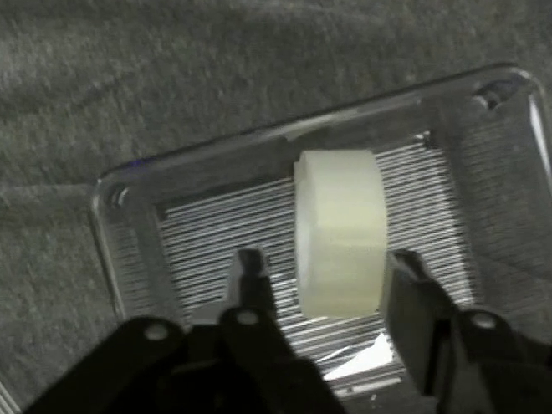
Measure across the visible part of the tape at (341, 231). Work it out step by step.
Actual size: about 5.2 cm
Opposite edges: (341, 150), (341, 317)
Size in pixels = 317 - 150 = 167 px
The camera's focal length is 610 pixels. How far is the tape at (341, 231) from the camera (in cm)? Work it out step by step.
Depth = focal length * actual size / size in pixels = 610 * 5.2 / 167 = 19.0 cm
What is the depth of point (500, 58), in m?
0.222
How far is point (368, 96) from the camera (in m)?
0.223
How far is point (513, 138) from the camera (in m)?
0.222
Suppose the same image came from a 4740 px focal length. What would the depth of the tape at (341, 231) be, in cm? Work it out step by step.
Depth = focal length * actual size / size in pixels = 4740 * 5.2 / 167 = 147.6 cm
